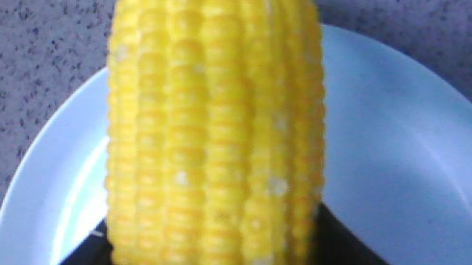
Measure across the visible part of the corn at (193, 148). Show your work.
True size ~ 4.6 cm
Edge pixels: (109, 148), (323, 150)
Size in pixels = sqrt((323 - 109)**2 + (150 - 148)**2) = 214 px
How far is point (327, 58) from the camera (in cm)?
15.9
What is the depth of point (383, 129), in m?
0.167
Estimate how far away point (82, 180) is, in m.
0.180
